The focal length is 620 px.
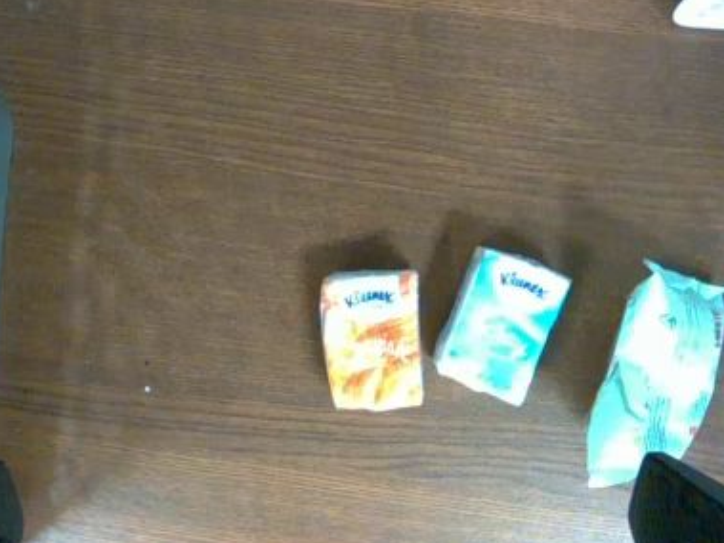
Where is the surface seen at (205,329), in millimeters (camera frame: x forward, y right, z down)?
(372, -95, 35)

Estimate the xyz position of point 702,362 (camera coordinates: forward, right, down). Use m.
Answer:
(0.336, 0.180, 0.048)

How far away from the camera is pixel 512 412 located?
0.377 m

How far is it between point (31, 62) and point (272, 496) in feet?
0.987

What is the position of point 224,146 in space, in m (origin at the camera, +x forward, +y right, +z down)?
(0.367, -0.083, -0.075)

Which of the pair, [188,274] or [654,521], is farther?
[188,274]

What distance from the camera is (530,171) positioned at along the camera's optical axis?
1.216 ft

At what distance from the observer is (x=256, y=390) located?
14.73 inches

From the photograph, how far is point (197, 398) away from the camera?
374 millimetres

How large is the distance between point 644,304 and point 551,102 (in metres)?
0.129

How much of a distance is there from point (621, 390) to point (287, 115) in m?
0.240

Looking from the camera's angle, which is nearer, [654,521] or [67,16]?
[654,521]

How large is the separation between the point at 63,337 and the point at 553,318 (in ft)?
0.947

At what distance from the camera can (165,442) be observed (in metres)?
0.375

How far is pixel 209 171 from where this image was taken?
1.205 ft

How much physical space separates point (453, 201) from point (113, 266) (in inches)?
8.19

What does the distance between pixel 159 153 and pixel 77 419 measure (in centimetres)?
17.1

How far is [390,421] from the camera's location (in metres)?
0.376

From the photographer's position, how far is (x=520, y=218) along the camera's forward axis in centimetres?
37.2

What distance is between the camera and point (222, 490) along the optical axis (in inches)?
14.82
